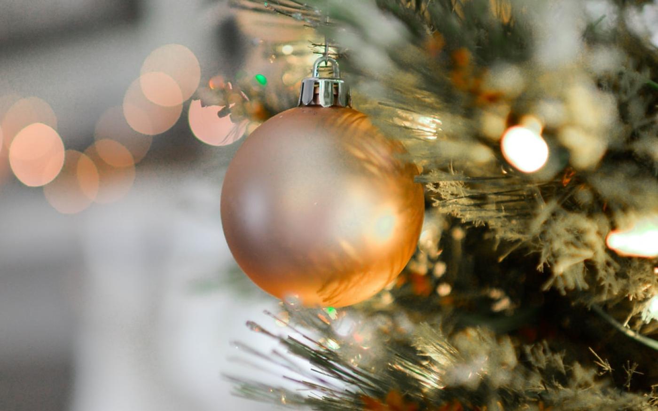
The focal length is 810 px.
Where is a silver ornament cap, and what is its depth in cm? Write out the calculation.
Location: (325, 87)
Edge pixels: (301, 84), (349, 90)
Size in pixels = sqrt((349 - 301)^2 + (90 - 84)^2) = 48 px
Physical size ≈ 1.5 cm
Distance = focal length * physical size / size in pixels = 810 * 1.5 / 48 = 25.3 cm
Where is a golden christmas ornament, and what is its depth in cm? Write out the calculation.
Location: (322, 201)
Edge pixels: (316, 62), (330, 305)
Size in pixels = sqrt((330 - 316)^2 + (305 - 62)^2) = 243 px
Physical size ≈ 7.0 cm
Distance = focal length * physical size / size in pixels = 810 * 7.0 / 243 = 23.3 cm
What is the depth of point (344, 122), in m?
0.236
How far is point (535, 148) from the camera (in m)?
0.207
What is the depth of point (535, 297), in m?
0.286
